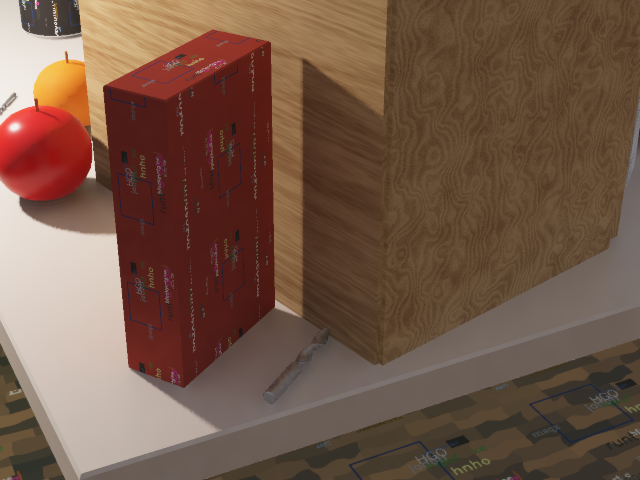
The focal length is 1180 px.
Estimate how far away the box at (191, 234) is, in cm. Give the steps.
Real size ≈ 18.9 cm
Endpoints: (186, 43), (195, 377)
Size in pixels = √((195 − 186)² + (377 − 43)²) = 334 px
Distance from the camera = focal length × real size ÷ size in pixels = 1180 × 18.9 ÷ 334 = 66.8 cm
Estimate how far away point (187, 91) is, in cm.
59.4
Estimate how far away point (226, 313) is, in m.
0.688
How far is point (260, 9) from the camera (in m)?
0.662
